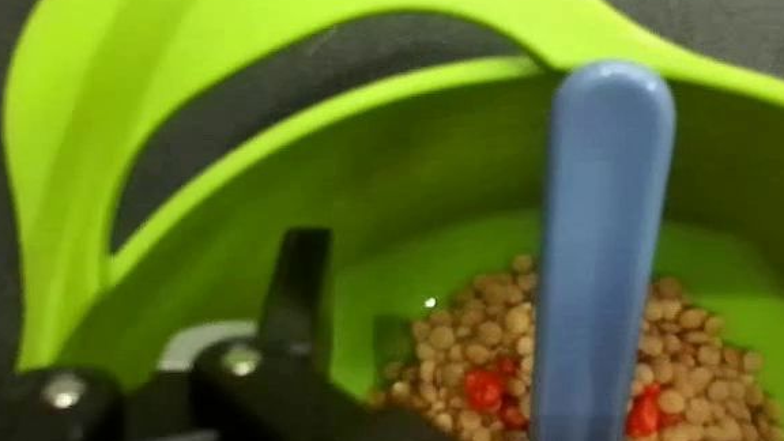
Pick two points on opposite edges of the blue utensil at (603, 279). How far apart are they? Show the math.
True size ≈ 1.6 cm
Edge pixels: (542, 274), (646, 283)
Apparent size = √((646 − 542)² + (283 − 274)²) = 104 px
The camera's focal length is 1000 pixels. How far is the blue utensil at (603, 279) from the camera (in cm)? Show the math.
Distance = focal length × true size ÷ apparent size = 1000 × 1.6 ÷ 104 = 15.4 cm
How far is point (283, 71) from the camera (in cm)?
23.3
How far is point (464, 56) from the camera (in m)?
0.230
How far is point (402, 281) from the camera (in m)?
0.219
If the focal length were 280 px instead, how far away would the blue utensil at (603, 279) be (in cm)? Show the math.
Distance = focal length × true size ÷ apparent size = 280 × 1.6 ÷ 104 = 4.3 cm
